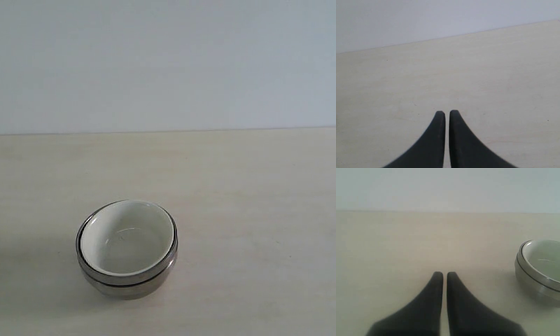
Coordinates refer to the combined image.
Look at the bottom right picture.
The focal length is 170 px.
Q: What's farther from the viewpoint: the white bowl at 544,257 or the steel bowls at 532,278?
A: The white bowl
Q: Please tell me the depth of pixel 455,270 as seen from the camera. (Unit: m)
A: Roughly 0.395 metres
Q: Find how much deeper pixel 461,218 is than pixel 519,288 in this image. (Unit: m)
A: Roughly 0.279 metres
Q: So how far away from us is pixel 548,309 in this picture? (Unit: m)
A: Roughly 0.314 metres
Q: I need to know which of pixel 404,214 and pixel 533,300 is farther from the camera.
A: Pixel 404,214
